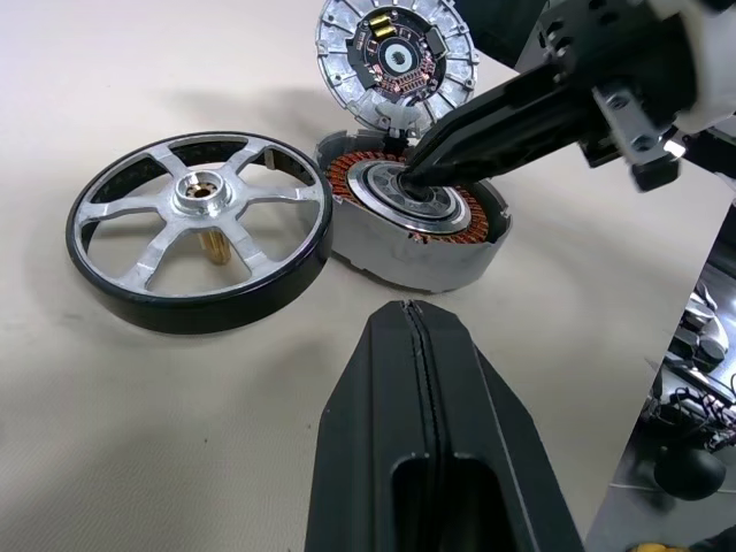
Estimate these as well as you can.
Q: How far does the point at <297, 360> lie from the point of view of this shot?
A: 15.2 cm
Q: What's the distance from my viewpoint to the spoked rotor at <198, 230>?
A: 14.7 cm
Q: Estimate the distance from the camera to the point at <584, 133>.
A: 16.5 cm
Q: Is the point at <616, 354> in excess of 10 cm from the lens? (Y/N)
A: Y
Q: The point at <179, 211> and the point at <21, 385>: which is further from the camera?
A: The point at <179, 211>
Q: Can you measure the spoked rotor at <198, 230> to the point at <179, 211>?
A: 0.9 cm
